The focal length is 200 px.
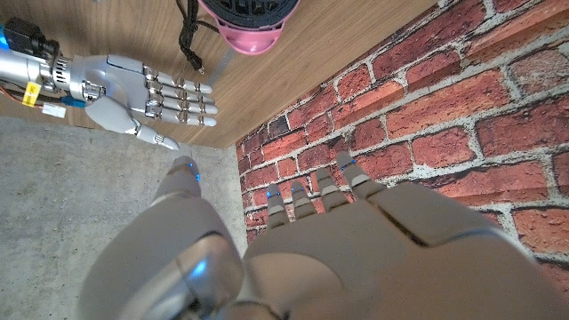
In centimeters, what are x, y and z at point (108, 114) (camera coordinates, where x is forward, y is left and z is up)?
(31.6, 27.3, 7.5)

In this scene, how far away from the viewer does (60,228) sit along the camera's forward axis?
553 millimetres

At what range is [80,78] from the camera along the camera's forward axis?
0.959ft

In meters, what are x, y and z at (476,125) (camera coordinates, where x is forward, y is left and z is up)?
(0.337, -0.336, 0.062)

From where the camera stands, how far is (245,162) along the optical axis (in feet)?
2.793

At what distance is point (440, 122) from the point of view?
37.2 cm

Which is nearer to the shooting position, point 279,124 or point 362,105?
point 362,105

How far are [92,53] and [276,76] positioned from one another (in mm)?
388

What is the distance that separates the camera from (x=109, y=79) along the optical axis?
1.025 feet

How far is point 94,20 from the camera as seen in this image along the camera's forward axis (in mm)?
336

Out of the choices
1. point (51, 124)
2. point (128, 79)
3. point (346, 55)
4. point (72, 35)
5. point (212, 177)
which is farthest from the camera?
point (212, 177)

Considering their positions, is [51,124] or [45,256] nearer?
[45,256]

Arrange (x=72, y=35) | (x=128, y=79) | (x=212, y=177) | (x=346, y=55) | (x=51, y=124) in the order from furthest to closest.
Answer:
(x=212, y=177), (x=51, y=124), (x=346, y=55), (x=72, y=35), (x=128, y=79)

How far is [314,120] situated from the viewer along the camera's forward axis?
2.007 ft

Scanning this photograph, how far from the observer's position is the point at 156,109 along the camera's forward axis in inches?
13.96

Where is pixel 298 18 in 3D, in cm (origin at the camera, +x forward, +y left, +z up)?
(37.9, -3.5, 25.9)

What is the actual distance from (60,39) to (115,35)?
0.097m

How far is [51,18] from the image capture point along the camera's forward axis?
326 mm

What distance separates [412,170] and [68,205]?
0.906 meters

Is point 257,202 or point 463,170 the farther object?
point 257,202

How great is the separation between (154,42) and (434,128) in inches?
22.17

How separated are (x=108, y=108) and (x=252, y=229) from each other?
2.000 ft

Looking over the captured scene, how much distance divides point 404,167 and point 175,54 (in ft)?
1.735
